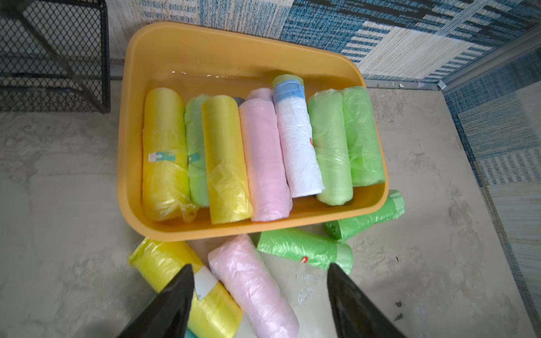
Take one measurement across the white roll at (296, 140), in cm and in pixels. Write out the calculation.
True size ≈ 15.2 cm
Edge pixels: (283, 74), (308, 195)
Apparent size = √((308 − 283)² + (195 − 74)²) = 124 px
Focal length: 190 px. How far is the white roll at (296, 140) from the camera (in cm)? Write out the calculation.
Depth = focal length × true size ÷ apparent size = 190 × 15.2 ÷ 124 = 23.3 cm
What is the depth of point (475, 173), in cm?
50.1
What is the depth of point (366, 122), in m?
0.266
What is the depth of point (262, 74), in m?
0.323
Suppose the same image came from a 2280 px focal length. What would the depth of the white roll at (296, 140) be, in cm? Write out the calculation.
Depth = focal length × true size ÷ apparent size = 2280 × 15.2 ÷ 124 = 279.5 cm
